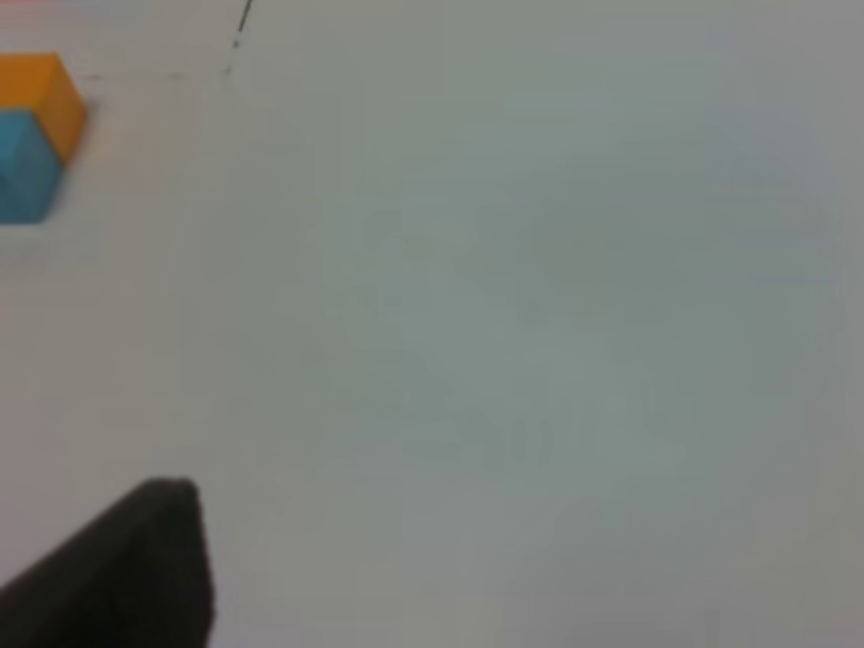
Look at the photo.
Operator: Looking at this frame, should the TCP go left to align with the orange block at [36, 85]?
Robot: yes
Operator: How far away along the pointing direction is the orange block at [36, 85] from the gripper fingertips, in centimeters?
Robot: 30.9 centimeters
